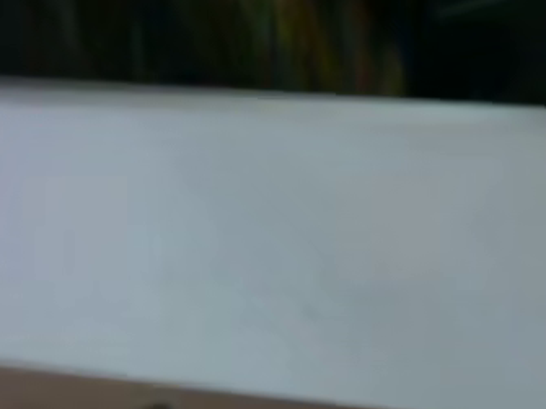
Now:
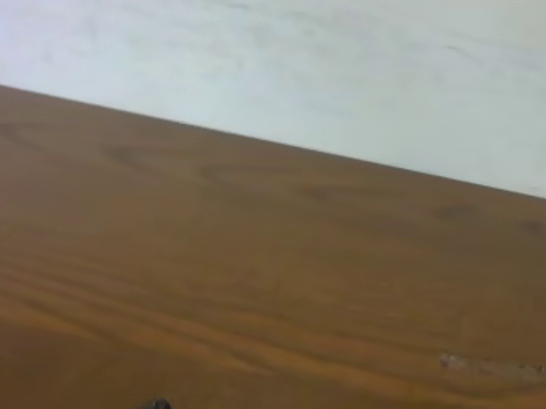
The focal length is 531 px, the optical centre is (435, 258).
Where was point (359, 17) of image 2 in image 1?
[393, 288]
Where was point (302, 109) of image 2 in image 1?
[347, 368]
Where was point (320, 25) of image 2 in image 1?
[360, 297]
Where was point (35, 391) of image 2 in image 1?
out of view
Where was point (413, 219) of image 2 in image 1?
out of view
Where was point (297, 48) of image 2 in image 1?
[342, 317]
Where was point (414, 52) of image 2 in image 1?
[442, 312]
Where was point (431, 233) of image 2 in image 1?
out of view
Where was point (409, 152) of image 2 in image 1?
[445, 397]
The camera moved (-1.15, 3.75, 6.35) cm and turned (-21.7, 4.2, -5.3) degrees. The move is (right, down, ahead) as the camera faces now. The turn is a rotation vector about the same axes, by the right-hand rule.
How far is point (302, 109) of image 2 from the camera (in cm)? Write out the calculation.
Match in image 1: (347, 368)
Lens distortion: small
Corrected for the turn = (347, 368) rotated by (21.7, -4.2, 5.3) degrees = (306, 154)
Disparity in y = 154 − 109 = 45 px
Pixels from centre = 154 − 258 = -104 px
Depth = (focal length × move down − pixels from centre × move ahead) ÷ disparity = (531 × 3.75 − (-104) × 6.35) ÷ 45 = (1991.25 − (-660.4)) ÷ 45 = 2651.65 ÷ 45 = 58.9 cm
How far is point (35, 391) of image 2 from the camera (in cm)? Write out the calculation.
Match in image 1: out of view, so can't triangulate
Estimated depth ≈ 27.5 cm
